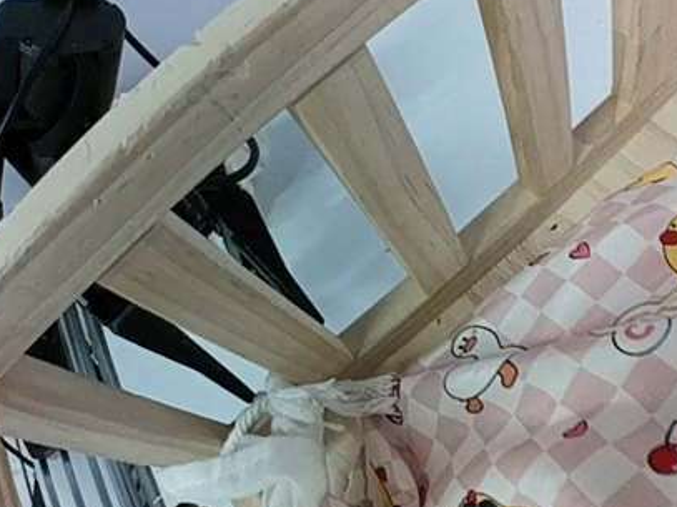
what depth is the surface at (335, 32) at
133 mm
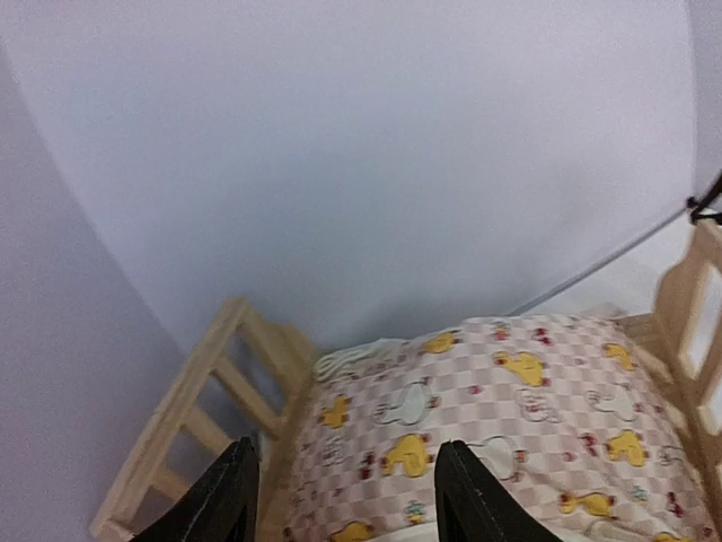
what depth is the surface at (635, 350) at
320 mm
